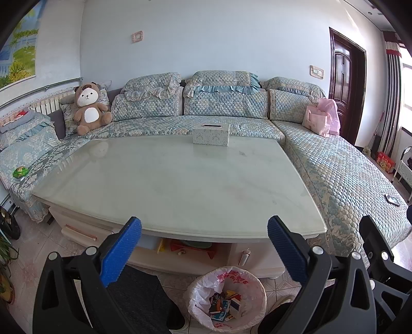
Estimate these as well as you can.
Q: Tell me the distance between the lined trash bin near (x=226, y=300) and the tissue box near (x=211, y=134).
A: About 78.4 centimetres.
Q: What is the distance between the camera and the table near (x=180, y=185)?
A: About 53.7 centimetres.
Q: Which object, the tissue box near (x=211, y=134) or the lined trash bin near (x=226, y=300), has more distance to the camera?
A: The tissue box.
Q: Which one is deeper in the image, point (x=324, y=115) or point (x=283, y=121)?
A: Point (x=283, y=121).
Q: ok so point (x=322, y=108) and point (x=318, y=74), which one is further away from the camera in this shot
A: Point (x=318, y=74).
